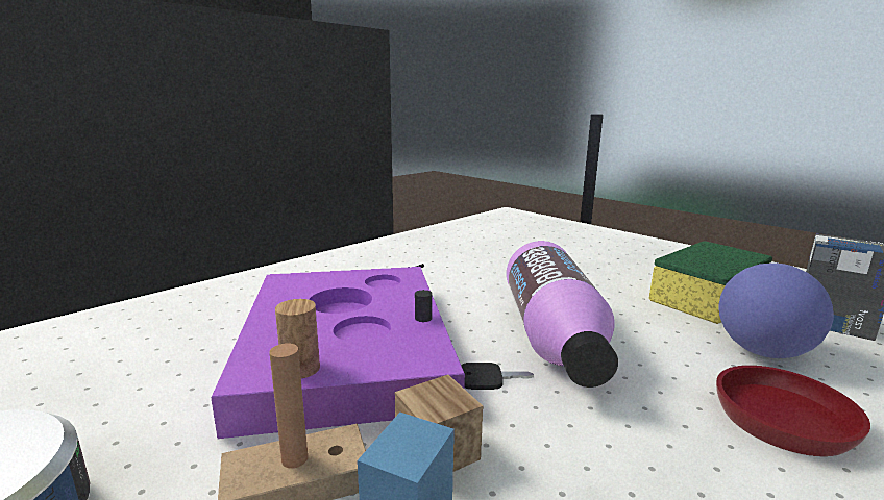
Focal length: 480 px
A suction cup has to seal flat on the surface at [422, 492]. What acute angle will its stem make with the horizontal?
~0 degrees.
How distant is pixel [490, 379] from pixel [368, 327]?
~3.6 inches.
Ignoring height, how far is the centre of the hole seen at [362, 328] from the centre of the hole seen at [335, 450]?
~4.0 inches.
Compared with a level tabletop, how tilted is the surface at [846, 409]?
~73 degrees.
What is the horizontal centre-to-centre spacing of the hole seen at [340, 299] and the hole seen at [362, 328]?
~2.1 inches.
